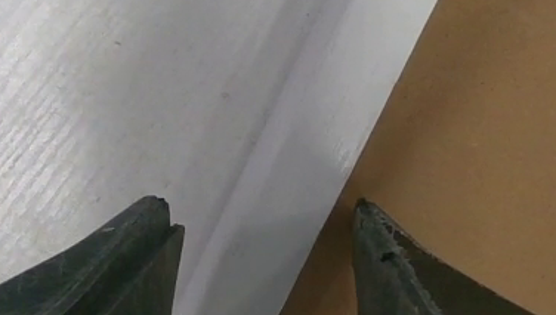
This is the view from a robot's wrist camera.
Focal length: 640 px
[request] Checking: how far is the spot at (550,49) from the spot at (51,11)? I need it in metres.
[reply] 0.118 m
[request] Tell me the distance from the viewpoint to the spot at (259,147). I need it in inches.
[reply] 6.3 in
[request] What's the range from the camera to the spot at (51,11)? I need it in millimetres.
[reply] 149 mm
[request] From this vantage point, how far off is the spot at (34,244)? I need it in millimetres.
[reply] 161 mm
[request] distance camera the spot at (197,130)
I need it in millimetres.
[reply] 161 mm
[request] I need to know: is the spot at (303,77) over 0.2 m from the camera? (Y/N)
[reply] N
